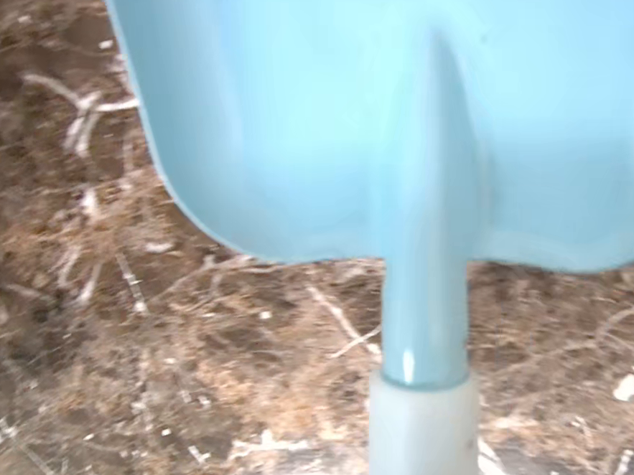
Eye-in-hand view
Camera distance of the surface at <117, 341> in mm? About 289 mm from the camera.
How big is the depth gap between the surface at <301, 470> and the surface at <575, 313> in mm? Close to 55 mm.
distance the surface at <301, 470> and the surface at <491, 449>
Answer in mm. About 97 mm.
